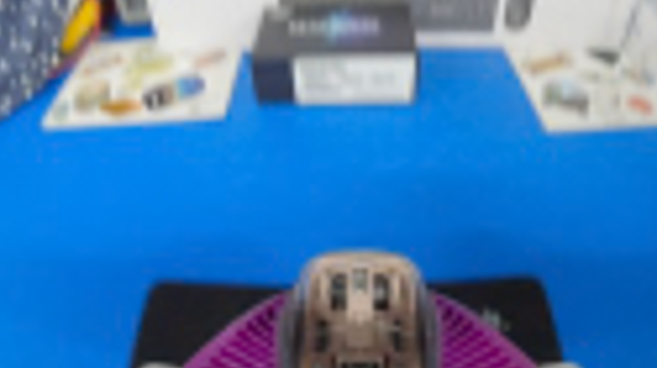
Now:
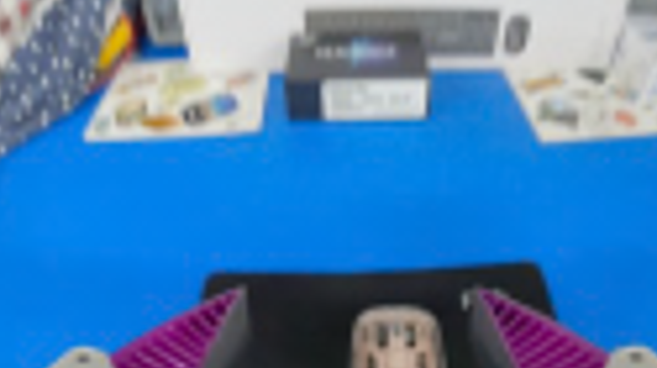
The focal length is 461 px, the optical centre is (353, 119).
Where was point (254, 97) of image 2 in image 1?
[223, 78]
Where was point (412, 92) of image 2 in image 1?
[397, 71]
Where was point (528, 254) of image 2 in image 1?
[528, 268]
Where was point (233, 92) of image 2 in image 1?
[201, 72]
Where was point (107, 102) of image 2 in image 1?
[70, 86]
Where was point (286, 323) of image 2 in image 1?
hidden
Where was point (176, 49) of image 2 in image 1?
[144, 28]
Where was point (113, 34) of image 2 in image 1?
[78, 13]
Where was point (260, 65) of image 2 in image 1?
[231, 43]
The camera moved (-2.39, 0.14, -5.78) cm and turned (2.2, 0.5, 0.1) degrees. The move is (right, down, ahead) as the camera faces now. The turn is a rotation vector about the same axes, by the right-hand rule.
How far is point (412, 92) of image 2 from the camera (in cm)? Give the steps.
In image 1: (397, 71)
Lens distortion: small
With the camera's turn undone = (397, 71) rotated by (-2.2, -0.5, -0.1) degrees = (393, 89)
Parallax in x = 393 - 412 = -19 px
Pixels from centre = 393 - 353 = 40 px
Depth = (focal length · move right - pixels from centre · move ahead) / parallax = (461 · (-2.39) - 40 · (-5.78)) / (-19) = (-1101.79 - (-231.2)) / (-19) = -870.59 / (-19) = 45.8 cm
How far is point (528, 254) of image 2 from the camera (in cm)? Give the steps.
In image 1: (528, 268)
Lens distortion: too large to triangulate
Depth by eye ≈ 34.3 cm
